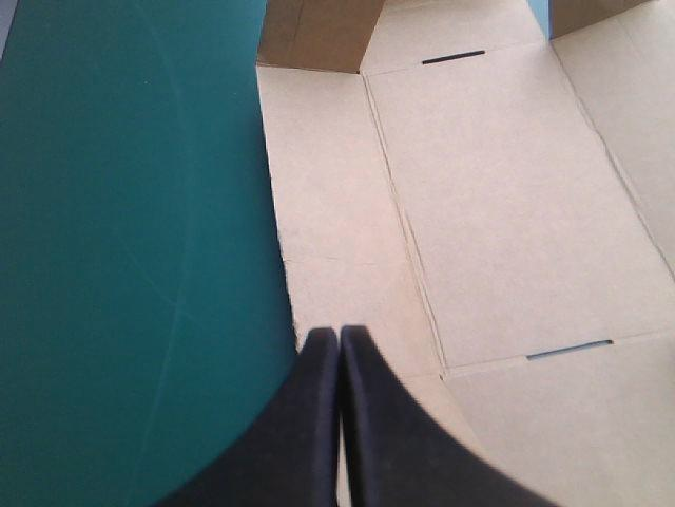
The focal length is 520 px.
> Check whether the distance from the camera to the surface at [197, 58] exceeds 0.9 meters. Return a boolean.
false
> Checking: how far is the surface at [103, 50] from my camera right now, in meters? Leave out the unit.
0.514
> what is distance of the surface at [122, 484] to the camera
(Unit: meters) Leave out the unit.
0.343
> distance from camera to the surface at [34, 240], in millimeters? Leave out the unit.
424
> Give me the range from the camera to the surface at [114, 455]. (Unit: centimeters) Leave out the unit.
35.0
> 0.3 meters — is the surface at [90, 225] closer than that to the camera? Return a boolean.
false
